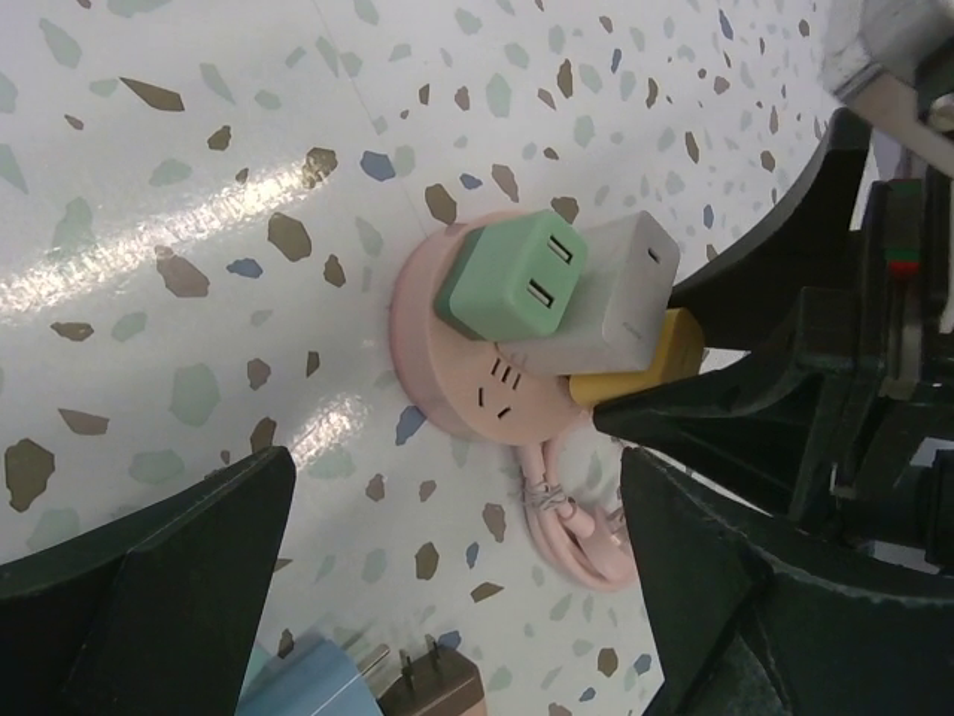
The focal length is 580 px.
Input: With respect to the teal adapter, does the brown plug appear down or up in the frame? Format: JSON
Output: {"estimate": "down"}
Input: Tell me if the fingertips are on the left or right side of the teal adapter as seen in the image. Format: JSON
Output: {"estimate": "left"}
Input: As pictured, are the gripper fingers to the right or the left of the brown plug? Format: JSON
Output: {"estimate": "right"}
